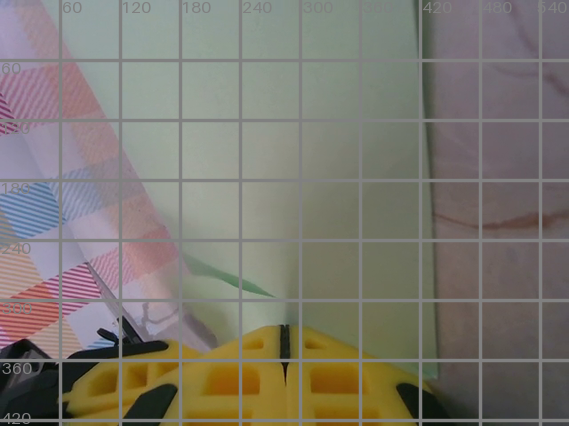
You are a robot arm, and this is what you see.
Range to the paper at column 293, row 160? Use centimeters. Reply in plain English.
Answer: From the lens, the paper at column 293, row 160 is about 6.3cm away.
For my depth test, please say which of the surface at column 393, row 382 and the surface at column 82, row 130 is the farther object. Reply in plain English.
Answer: Looking at the surface at column 393, row 382 and the surface at column 82, row 130, the one further back is the surface at column 82, row 130.
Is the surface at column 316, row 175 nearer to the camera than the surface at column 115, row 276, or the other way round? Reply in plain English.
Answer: For the surface at column 115, row 276 versus the surface at column 316, row 175, closer to the camera is the surface at column 316, row 175.
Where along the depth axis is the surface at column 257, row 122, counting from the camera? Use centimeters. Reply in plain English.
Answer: In this image, the depth of the surface at column 257, row 122 is roughly 6.6cm.
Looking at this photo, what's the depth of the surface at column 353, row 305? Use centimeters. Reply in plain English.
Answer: The distance between the lens and the surface at column 353, row 305 is 6.9cm.
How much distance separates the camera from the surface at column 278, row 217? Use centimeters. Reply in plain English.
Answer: From the lens, the surface at column 278, row 217 is about 7.5cm away.
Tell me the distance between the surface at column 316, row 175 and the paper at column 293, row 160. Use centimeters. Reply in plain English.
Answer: The 3D distance between the surface at column 316, row 175 and the paper at column 293, row 160 comes to 0.6cm.
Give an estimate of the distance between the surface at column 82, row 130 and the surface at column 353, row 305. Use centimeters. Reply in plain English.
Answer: Taking depth into account, the surface at column 82, row 130 and the surface at column 353, row 305 are 18.9cm apart.
